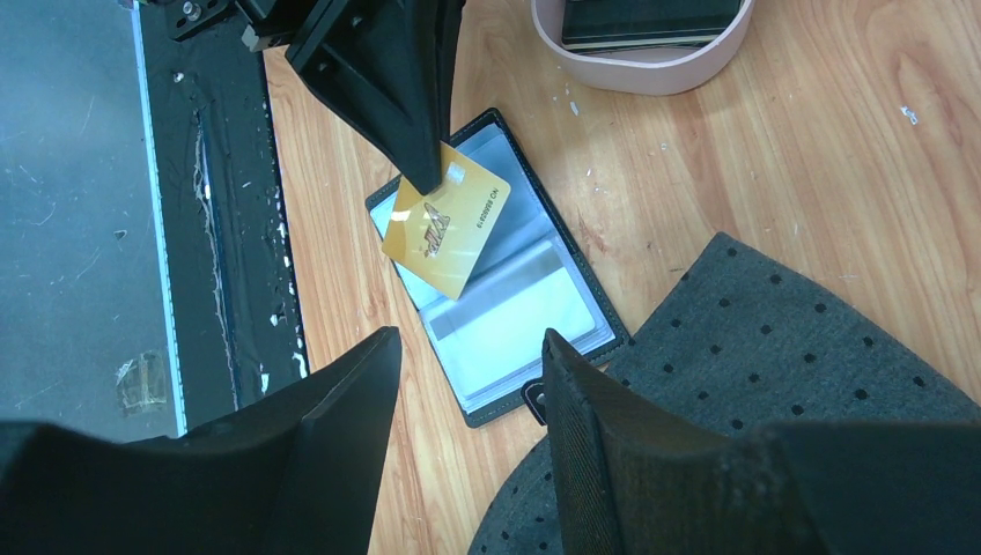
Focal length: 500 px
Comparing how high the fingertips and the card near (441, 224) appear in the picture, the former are lower.
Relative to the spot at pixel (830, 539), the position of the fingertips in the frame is higher.
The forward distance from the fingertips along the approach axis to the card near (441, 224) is 9.9 cm.
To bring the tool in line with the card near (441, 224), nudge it left.
